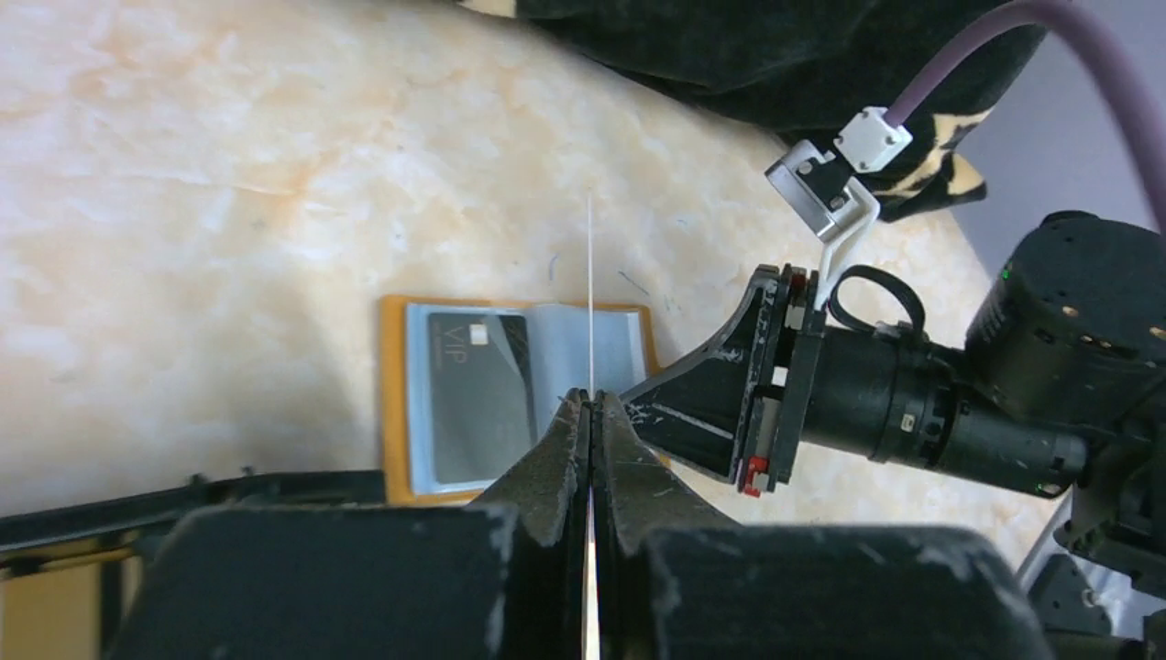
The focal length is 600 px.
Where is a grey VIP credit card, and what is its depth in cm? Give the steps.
Pixel: (479, 344)
Endpoints: (430, 398), (532, 394)
Apparent size = sqrt((532 - 430)**2 + (398 - 394)**2) = 102 px
True size ~ 5.4 cm
Depth = focal length * true size / apparent size = 600 * 5.4 / 102 = 31.8 cm
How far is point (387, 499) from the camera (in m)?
0.252
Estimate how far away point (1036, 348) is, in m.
0.194
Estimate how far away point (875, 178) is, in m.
0.463
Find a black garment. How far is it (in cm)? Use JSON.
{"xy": [783, 62], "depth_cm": 38.0}
